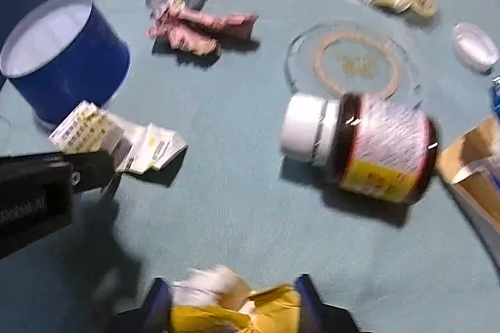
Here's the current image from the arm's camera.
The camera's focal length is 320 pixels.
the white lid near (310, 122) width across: 2 centimeters
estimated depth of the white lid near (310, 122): 12 centimeters
